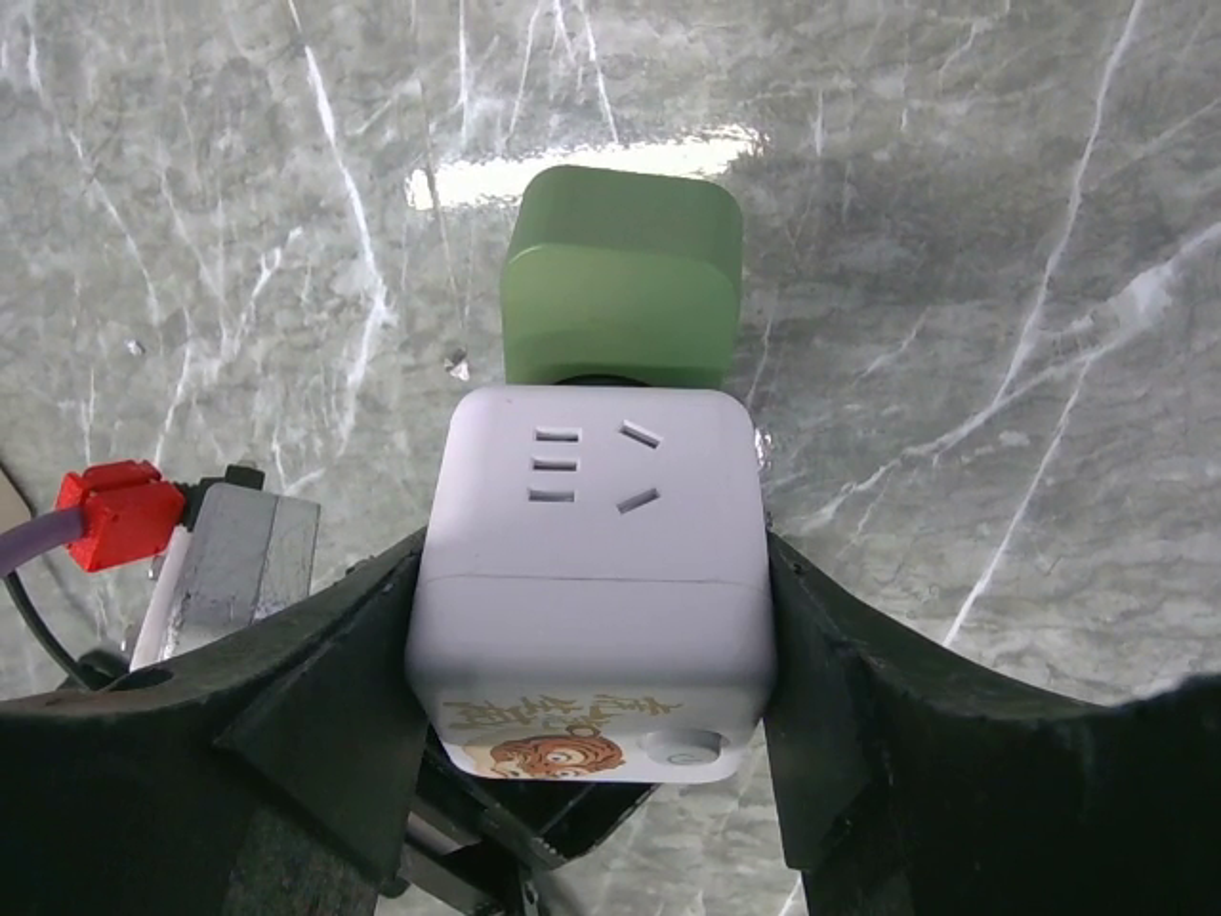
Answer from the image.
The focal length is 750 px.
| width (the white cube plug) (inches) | 2.2 |
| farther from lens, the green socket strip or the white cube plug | green socket strip |
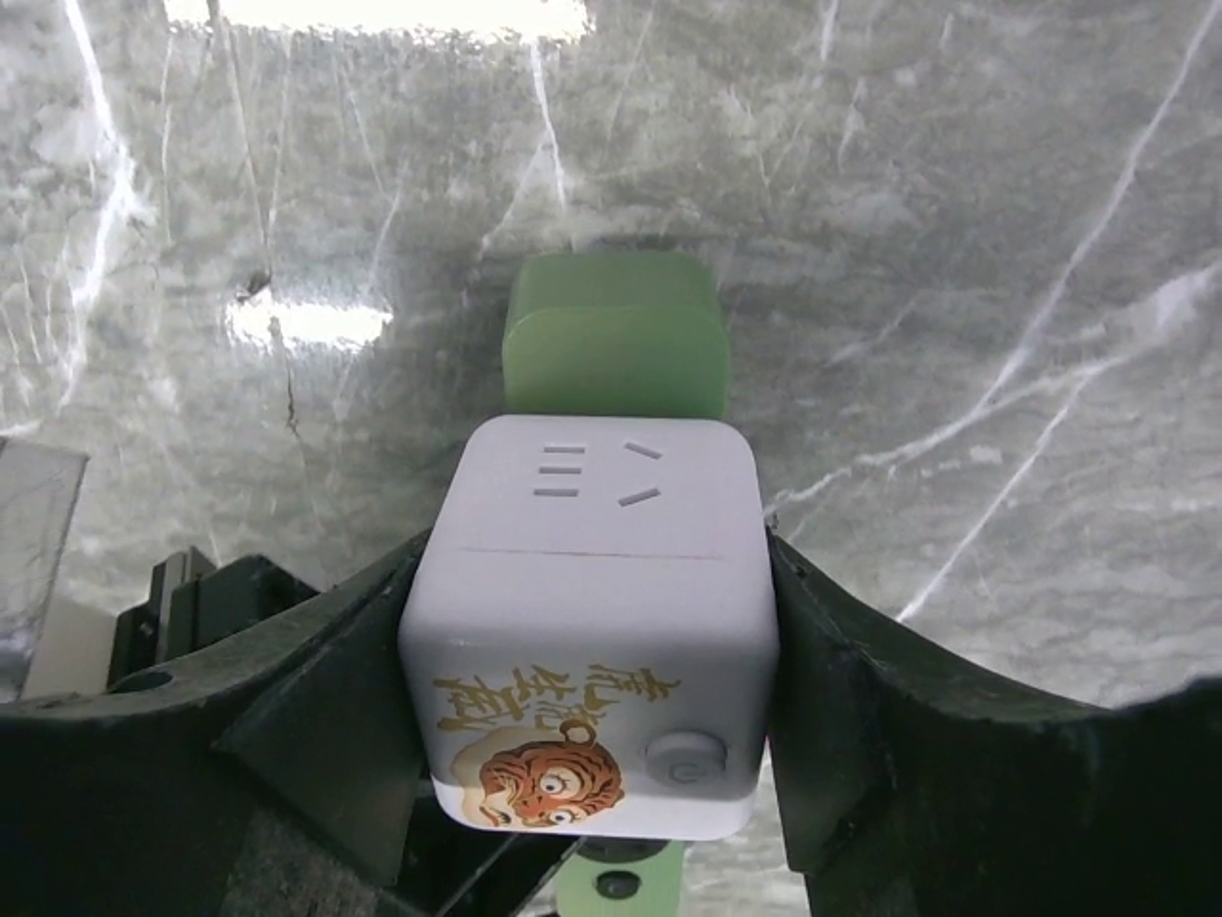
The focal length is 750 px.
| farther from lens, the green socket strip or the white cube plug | green socket strip |
